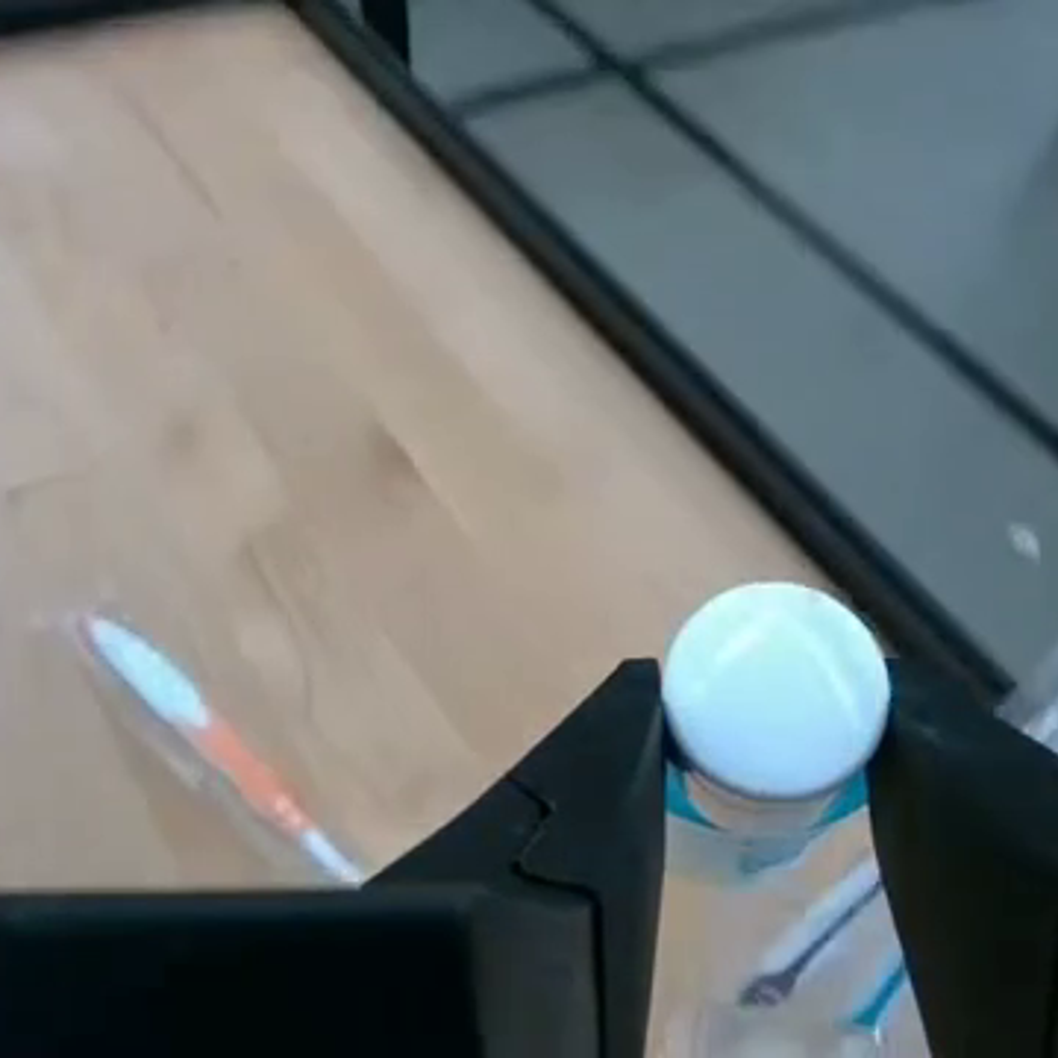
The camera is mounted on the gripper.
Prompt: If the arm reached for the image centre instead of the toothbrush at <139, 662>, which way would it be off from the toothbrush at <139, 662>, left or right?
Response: right

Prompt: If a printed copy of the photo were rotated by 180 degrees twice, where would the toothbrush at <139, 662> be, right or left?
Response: left

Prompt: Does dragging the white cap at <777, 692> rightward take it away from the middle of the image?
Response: yes

